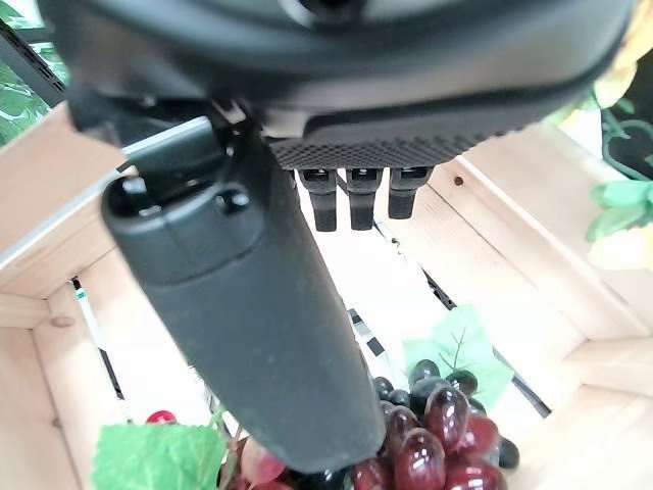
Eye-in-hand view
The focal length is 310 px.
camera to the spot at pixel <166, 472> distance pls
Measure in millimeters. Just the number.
145
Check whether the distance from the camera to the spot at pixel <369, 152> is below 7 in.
yes
